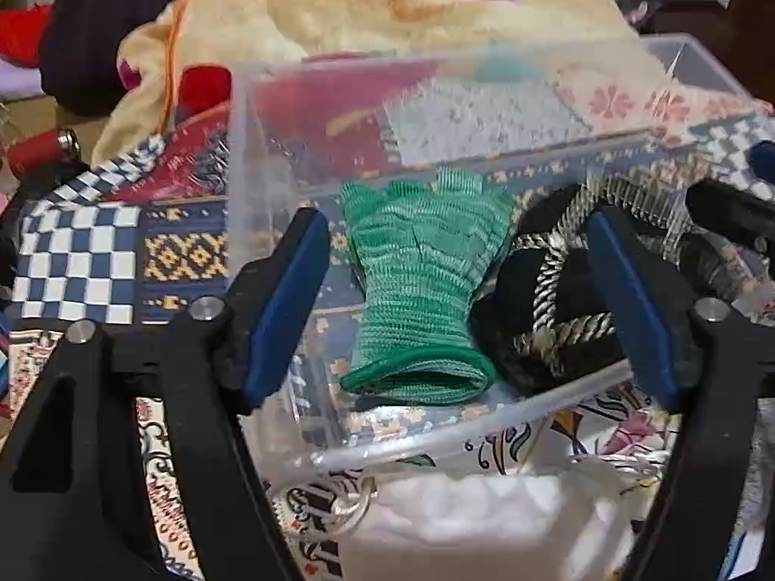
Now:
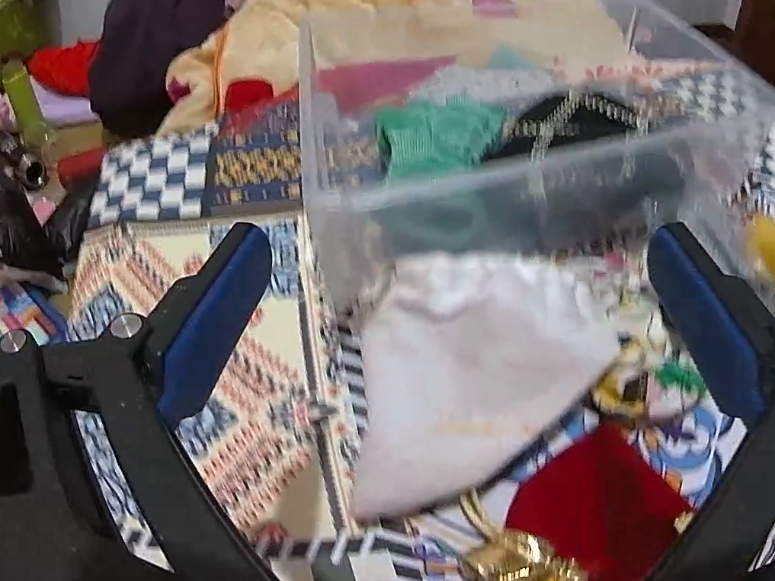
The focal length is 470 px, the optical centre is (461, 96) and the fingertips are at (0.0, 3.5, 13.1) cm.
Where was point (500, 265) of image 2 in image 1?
[511, 488]
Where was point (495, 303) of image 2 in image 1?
[505, 534]
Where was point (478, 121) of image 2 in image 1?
[481, 223]
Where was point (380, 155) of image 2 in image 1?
[352, 266]
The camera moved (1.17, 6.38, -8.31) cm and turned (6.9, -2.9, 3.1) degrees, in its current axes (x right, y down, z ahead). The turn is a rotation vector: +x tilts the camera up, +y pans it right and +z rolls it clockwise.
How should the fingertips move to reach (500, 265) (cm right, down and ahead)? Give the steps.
In image 1: (511, 488)
Lens distortion: too large to triangulate
Depth ≈ 17.0 cm
Right of the camera ≈ 1.5 cm
Down from the camera ≈ 6.4 cm
Offset = (right, down, depth) - fingertips = (1.5, 6.4, 17.0) - (0.0, 3.5, 13.1) = (1.5, 2.9, 3.9) cm
Between the fingers? no
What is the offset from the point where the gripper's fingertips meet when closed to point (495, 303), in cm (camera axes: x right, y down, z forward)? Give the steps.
In image 1: (505, 534)
Lens distortion: too large to triangulate
Depth ≈ 15.9 cm
Right of the camera ≈ 1.3 cm
Down from the camera ≈ 7.6 cm
Offset = (right, down, depth) - fingertips = (1.3, 7.6, 15.9) - (0.0, 3.5, 13.1) = (1.3, 4.1, 2.8) cm
Between the fingers? no
